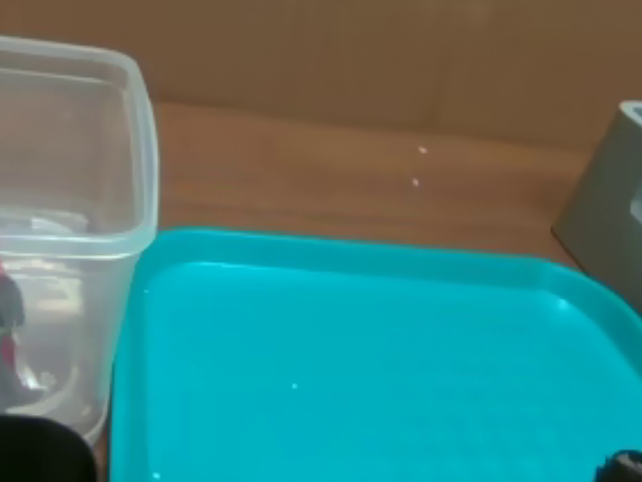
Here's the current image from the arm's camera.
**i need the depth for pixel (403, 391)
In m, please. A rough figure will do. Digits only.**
0.37

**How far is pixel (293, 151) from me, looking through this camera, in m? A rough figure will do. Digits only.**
0.58

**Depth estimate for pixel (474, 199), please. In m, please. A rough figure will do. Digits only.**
0.59

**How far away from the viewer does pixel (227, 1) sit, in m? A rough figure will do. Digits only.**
0.57

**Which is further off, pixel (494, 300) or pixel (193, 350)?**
pixel (494, 300)

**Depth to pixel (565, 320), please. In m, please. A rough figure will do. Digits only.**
0.46

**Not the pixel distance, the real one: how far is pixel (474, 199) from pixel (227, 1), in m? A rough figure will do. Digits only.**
0.25

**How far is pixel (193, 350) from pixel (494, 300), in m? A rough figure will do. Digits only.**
0.20

